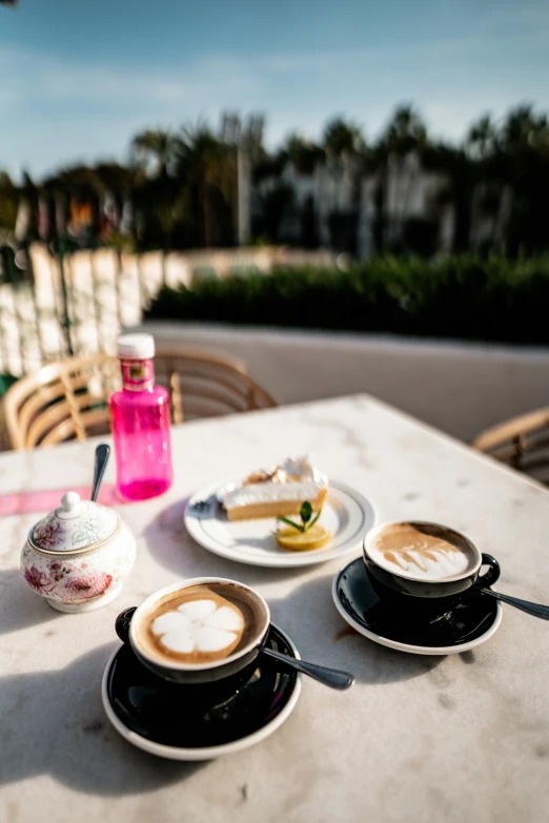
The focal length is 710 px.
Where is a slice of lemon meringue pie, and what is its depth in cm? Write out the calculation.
Pixel: (277, 491)
Edges: (224, 507), (326, 477)
Apparent span = √((326 - 224)² + (507 - 477)²) = 106 px
True span ≈ 11.6 cm
Distance = focal length · true span / apparent span = 710 · 11.6 / 106 = 77.7 cm
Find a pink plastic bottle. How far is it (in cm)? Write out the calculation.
Pixel: (141, 423)
Edges: (135, 334), (145, 498)
Apparent span = √((145 - 135)² + (498 - 334)²) = 164 px
True span ≈ 18.9 cm
Distance = focal length · true span / apparent span = 710 · 18.9 / 164 = 81.8 cm
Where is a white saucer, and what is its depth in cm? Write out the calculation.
Pixel: (210, 752)
Edges: (109, 718), (299, 695)
Apparent span = √((299 - 109)² + (718 - 695)²) = 191 px
True span ≈ 13.3 cm
Distance = focal length · true span / apparent span = 710 · 13.3 / 191 = 49.4 cm
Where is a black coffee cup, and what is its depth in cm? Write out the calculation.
Pixel: (194, 670)
Edges: (118, 635), (264, 640)
Apparent span = √((264 - 118)² + (640 - 635)²) = 146 px
True span ≈ 10.2 cm
Distance = focal length · true span / apparent span = 710 · 10.2 / 146 = 49.6 cm
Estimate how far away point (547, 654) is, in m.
0.590
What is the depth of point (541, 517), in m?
0.798
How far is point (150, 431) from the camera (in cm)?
82.3
